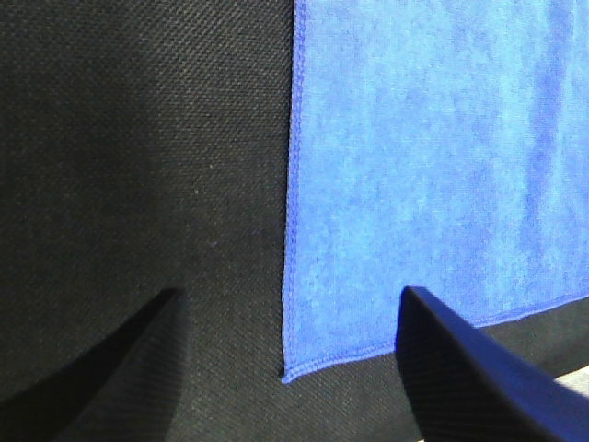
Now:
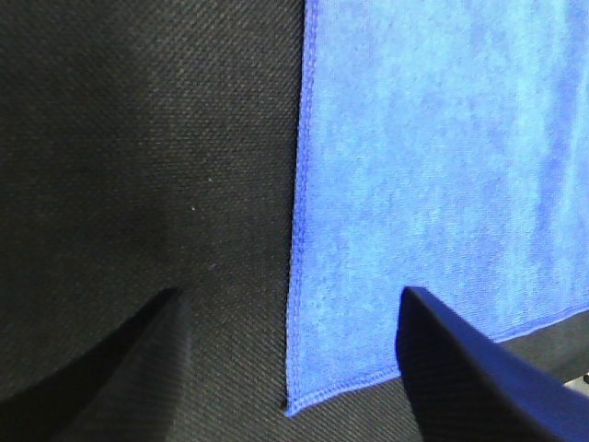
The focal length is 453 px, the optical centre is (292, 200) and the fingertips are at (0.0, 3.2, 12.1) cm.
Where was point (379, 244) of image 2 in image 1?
[368, 228]
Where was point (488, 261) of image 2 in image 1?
[476, 248]
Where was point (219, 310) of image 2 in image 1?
[221, 283]
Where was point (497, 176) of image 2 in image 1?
[483, 167]
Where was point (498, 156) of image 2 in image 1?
[483, 147]
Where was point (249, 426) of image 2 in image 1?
[250, 391]
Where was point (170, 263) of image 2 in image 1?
[177, 240]
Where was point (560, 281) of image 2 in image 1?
[550, 269]
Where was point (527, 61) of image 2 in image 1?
[510, 59]
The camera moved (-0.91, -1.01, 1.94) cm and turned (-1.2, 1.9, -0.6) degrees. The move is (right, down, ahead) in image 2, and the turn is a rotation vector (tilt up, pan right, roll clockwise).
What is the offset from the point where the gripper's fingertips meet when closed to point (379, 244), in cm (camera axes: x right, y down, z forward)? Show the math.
Match in image 1: (368, 228)
Lens distortion: small
Without the rotation = (368, 228) rotated by (1.2, -1.9, 0.6) degrees = (352, 219)
Parallax in x = 352 - 379 = -27 px
Pixels from centre = 352 - 292 = 60 px
Depth = (focal length * move right - pixels from centre * move ahead) / parallax = (453 * (-0.91) - 60 * 1.94) / (-27) = (-412.23 - 116.4) / (-27) = -528.63 / (-27) = 19.6 cm
Right of the camera = (x - centre x) * depth / focal length = (379 - 292) * 19.6 / 453 = 3.8 cm
Down from the camera = (y - centre y) * depth / focal length = (244 - 200) * 19.6 / 453 = 1.9 cm
Offset = (right, down, depth) - fingertips = (3.8, 1.9, 19.6) - (0.0, 3.2, 12.1) = (3.8, -1.3, 7.5) cm
If I closed now, would that point be between the fingertips? no
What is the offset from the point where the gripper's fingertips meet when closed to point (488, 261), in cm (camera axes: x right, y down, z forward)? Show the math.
Match in image 1: (476, 248)
Lens distortion: small
Without the rotation = (476, 248) rotated by (1.2, -1.9, 0.6) degrees = (458, 240)
Parallax in x = 458 - 488 = -30 px
Pixels from centre = 458 - 292 = 166 px
Depth = (focal length * move right - pixels from centre * move ahead) / parallax = (453 * (-0.91) - 166 * 1.94) / (-30) = (-412.23 - 322.04) / (-30) = -734.27 / (-30) = 24.5 cm
Right of the camera = (x - centre x) * depth / focal length = (488 - 292) * 24.5 / 453 = 10.6 cm
Down from the camera = (y - centre y) * depth / focal length = (261 - 200) * 24.5 / 453 = 3.3 cm
Offset = (right, down, depth) - fingertips = (10.6, 3.3, 24.5) - (0.0, 3.2, 12.1) = (10.6, 0.1, 12.4) cm
If I closed now, would that point be between the fingertips? no
